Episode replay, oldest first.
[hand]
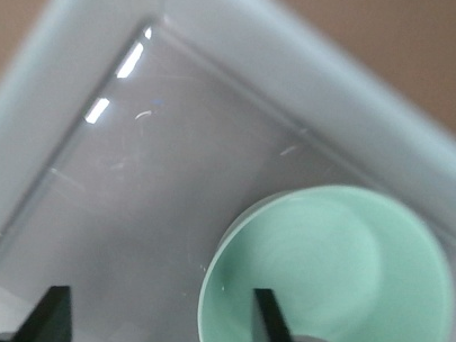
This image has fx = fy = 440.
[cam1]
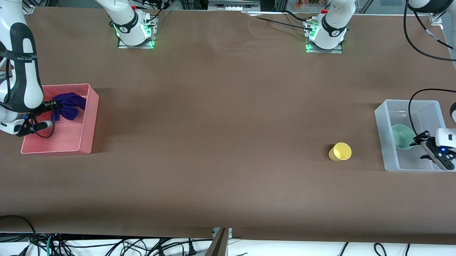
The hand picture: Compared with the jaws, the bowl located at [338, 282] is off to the right.
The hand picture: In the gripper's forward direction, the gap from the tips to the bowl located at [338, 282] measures 8 cm.
